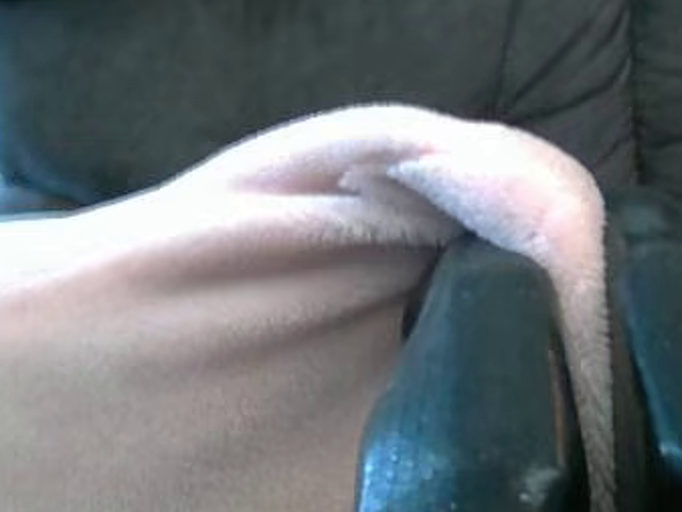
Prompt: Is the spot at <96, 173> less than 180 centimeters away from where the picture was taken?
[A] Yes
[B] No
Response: A

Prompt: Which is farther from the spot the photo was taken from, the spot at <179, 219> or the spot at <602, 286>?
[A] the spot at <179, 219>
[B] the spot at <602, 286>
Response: A

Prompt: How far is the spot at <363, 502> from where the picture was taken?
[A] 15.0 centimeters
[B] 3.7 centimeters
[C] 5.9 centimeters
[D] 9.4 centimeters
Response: C

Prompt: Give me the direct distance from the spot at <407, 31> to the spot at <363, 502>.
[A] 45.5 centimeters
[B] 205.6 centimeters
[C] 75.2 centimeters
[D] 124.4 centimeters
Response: C

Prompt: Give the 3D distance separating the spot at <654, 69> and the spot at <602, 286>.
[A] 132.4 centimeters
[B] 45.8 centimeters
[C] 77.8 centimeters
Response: C

